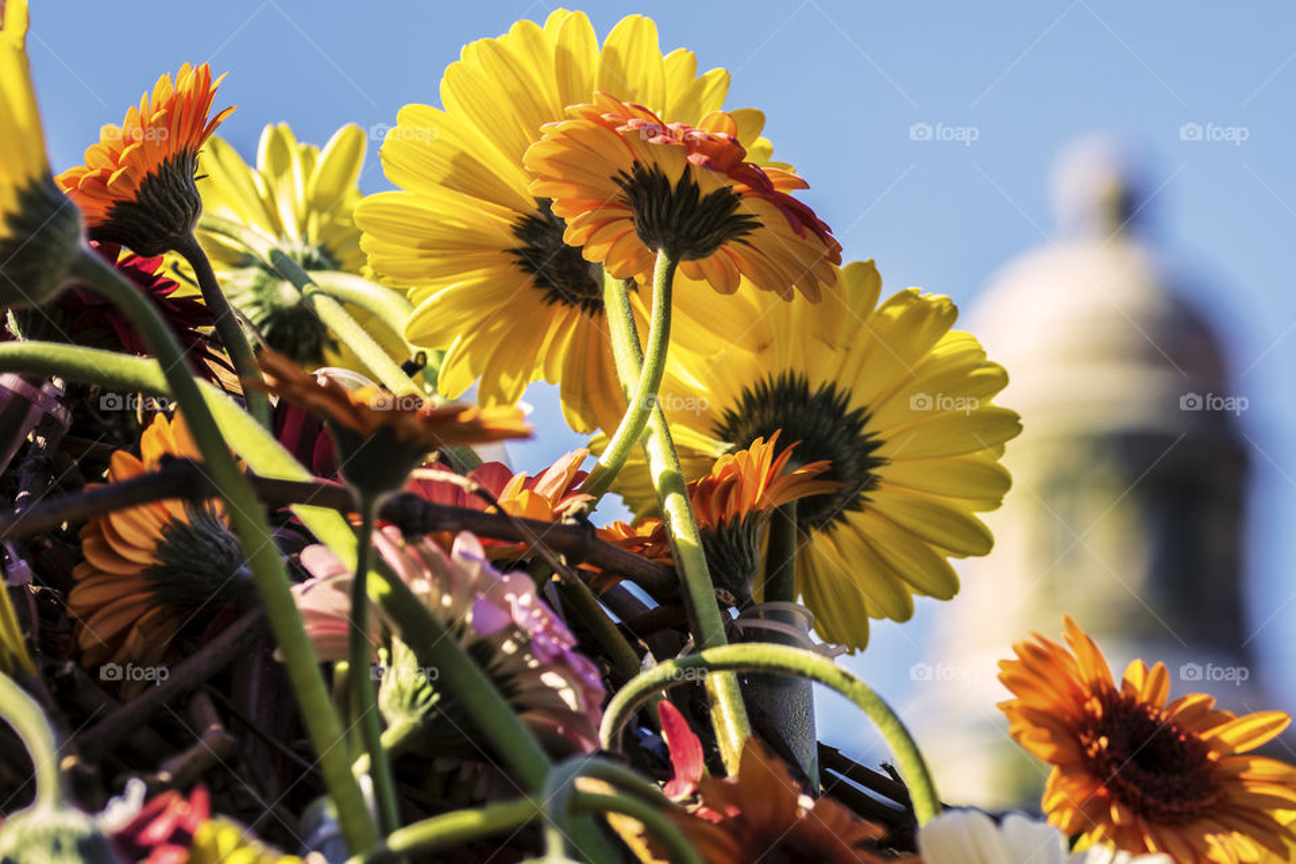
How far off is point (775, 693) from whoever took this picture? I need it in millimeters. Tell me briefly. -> Close to 488 millimeters.
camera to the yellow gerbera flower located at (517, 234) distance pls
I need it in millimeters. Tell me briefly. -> Looks like 629 millimeters.
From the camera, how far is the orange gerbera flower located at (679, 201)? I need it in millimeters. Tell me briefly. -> Looks like 549 millimeters.
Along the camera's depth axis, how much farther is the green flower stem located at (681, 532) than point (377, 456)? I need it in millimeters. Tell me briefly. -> Around 99 millimeters, I think.
